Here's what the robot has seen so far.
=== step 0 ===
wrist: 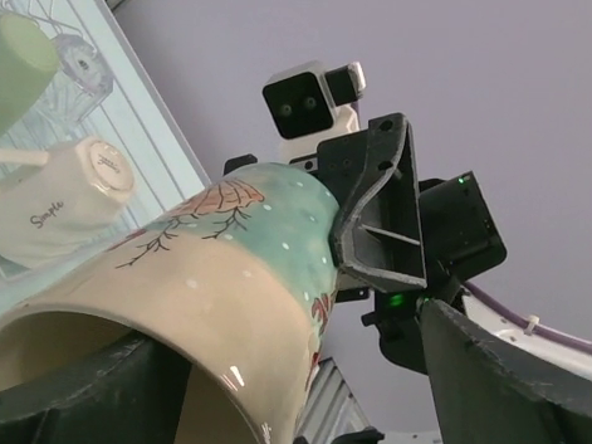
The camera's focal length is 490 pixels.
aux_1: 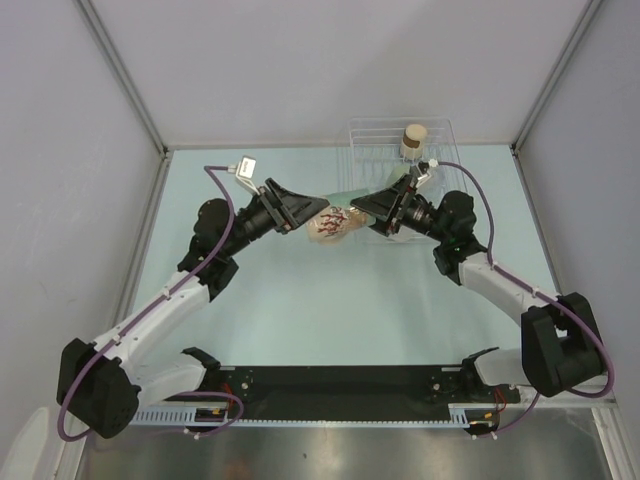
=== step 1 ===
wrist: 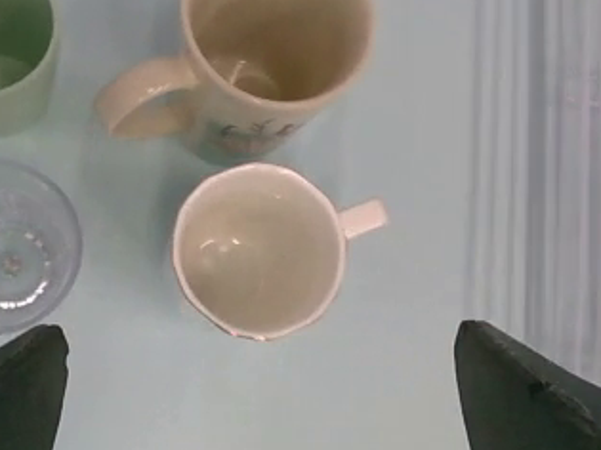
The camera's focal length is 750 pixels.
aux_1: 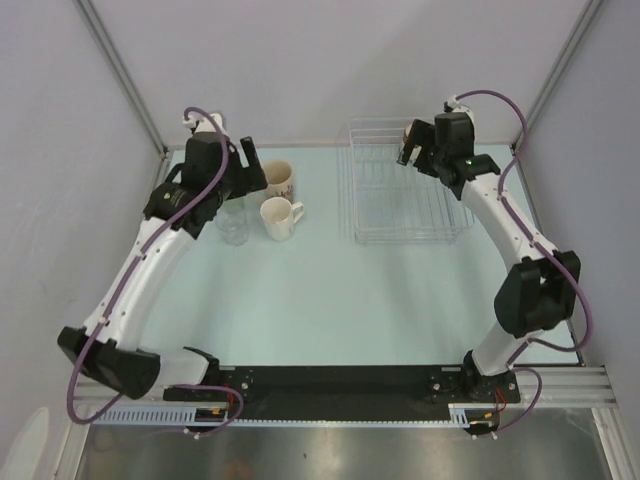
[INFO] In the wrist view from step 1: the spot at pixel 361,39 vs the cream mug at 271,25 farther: The cream mug at 271,25.
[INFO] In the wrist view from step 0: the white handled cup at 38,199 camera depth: 0.393 m.
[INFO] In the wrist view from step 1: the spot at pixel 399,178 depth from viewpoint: 0.500 m.
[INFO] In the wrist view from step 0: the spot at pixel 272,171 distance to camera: 0.222 m.
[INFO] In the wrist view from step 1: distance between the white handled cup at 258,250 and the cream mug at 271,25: 0.132 m.
